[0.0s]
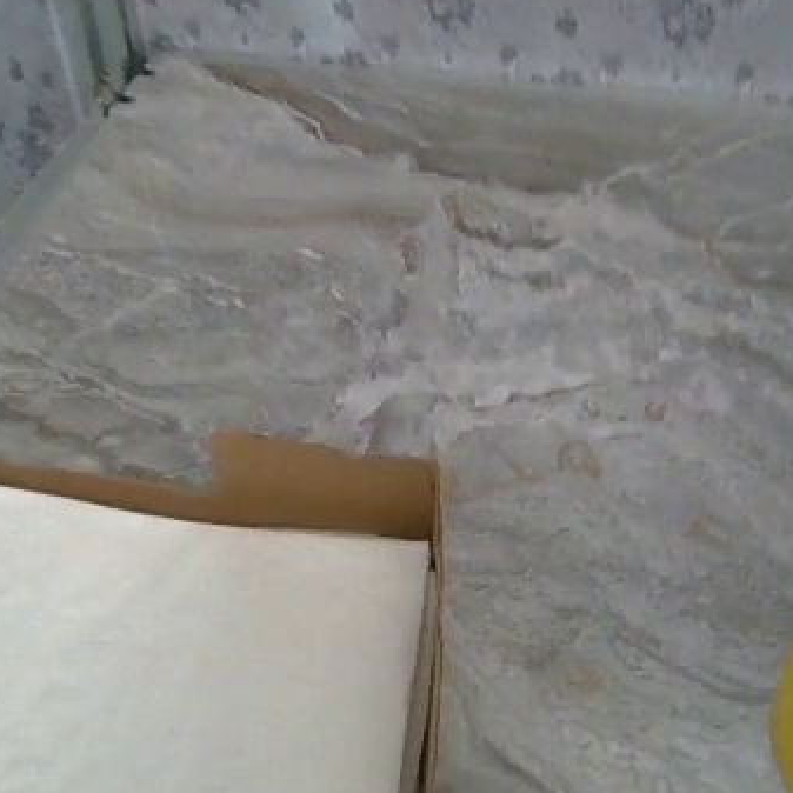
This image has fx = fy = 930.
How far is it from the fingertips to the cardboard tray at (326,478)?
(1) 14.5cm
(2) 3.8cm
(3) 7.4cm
1
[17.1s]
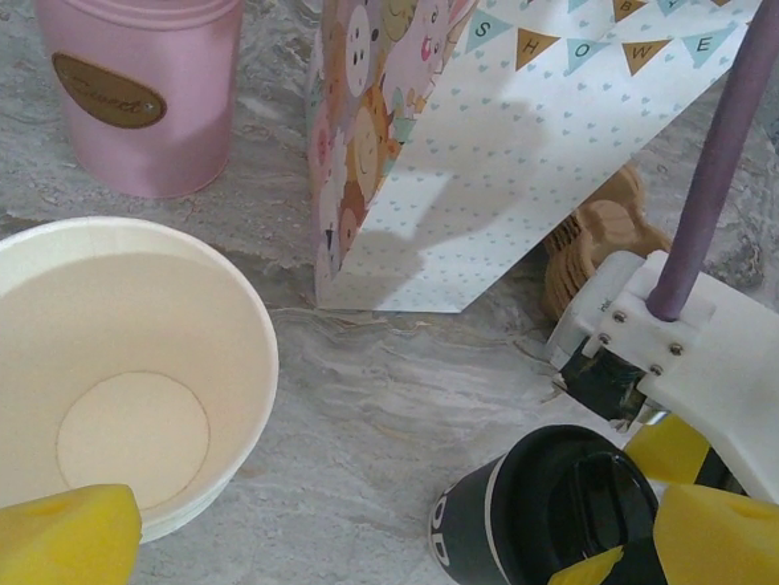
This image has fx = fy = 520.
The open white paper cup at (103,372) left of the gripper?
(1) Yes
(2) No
1
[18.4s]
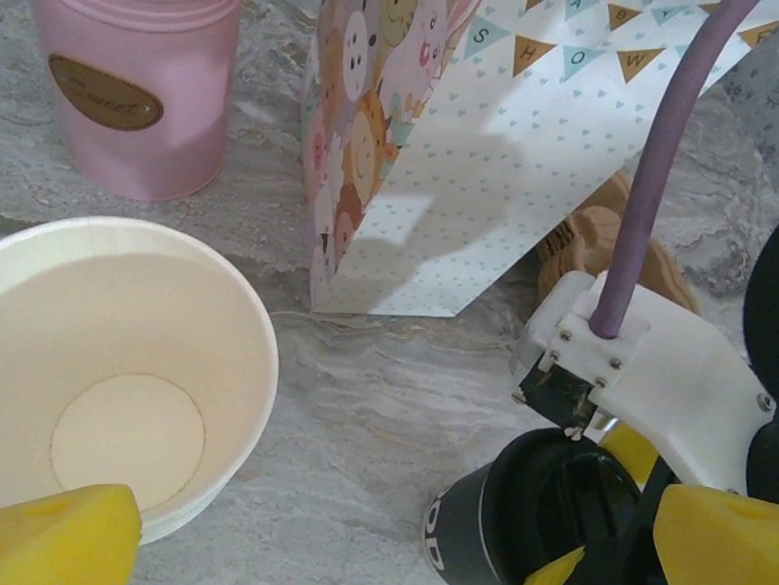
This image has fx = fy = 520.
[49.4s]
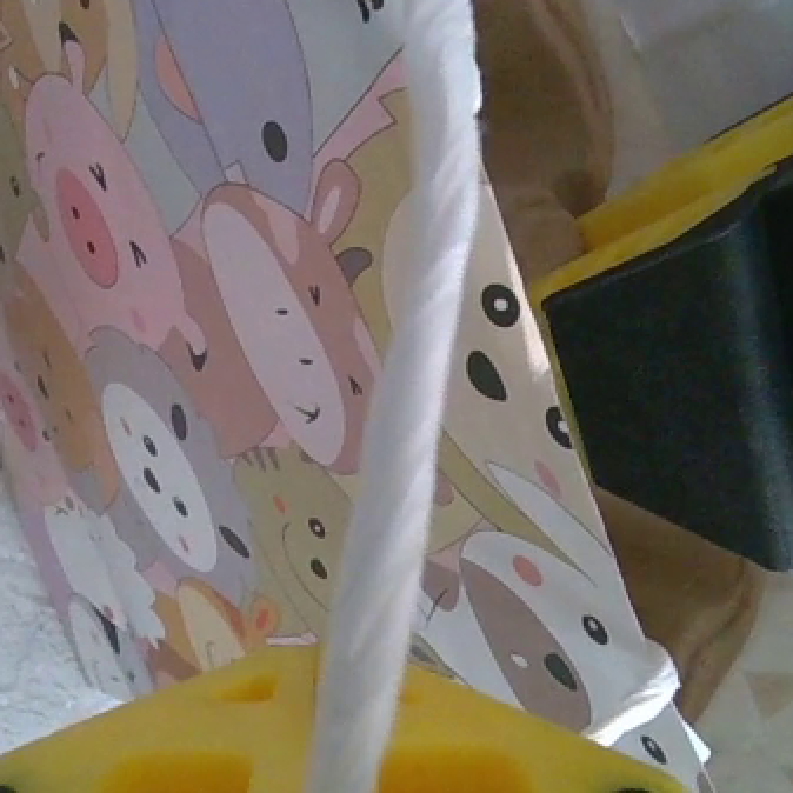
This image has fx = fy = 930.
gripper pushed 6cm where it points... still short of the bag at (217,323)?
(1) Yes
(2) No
1
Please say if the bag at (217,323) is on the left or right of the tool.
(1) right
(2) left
2
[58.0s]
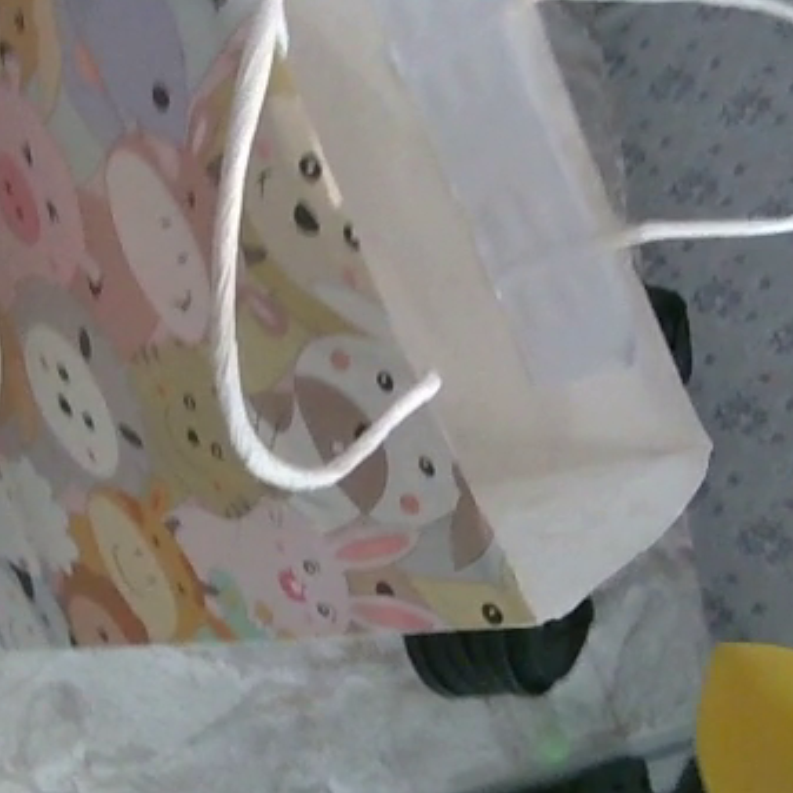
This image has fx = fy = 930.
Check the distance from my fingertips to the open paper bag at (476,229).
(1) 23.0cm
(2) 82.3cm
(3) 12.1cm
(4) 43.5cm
1
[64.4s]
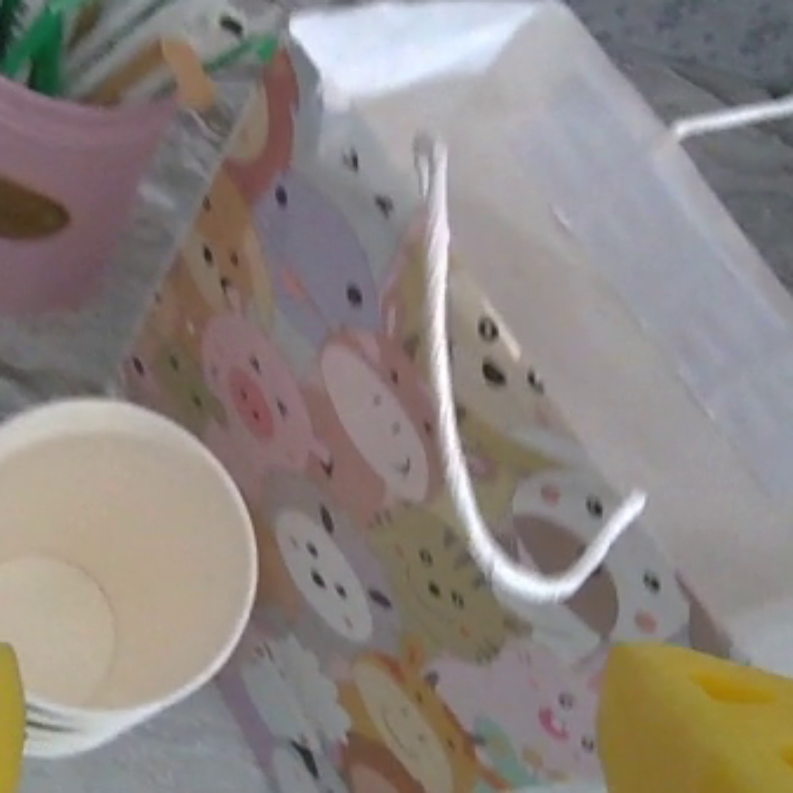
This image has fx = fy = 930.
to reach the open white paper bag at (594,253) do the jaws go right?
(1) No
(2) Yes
2
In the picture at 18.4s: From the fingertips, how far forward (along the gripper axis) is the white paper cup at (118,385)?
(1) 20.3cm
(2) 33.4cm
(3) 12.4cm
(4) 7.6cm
3
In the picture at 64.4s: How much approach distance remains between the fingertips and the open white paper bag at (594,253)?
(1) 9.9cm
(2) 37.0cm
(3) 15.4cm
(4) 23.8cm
4
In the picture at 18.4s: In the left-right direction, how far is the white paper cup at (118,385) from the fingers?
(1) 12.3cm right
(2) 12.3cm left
2
